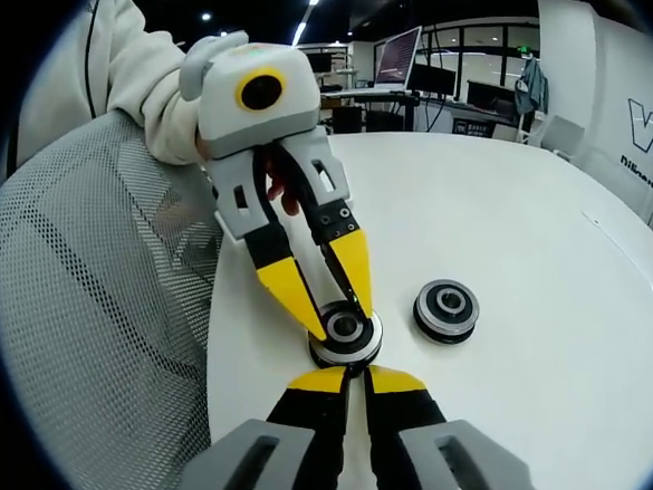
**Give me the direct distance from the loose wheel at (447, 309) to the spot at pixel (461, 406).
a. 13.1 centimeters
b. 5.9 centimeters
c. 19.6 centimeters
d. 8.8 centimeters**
b

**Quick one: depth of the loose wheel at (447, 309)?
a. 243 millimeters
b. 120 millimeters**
b

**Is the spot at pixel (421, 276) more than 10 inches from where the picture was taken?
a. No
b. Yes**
a

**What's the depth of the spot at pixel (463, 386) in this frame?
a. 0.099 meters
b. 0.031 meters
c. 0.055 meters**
a

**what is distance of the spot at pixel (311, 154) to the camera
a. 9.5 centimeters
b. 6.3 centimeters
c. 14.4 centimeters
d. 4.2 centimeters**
c

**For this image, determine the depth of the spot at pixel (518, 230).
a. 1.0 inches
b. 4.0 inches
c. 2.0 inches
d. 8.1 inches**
d

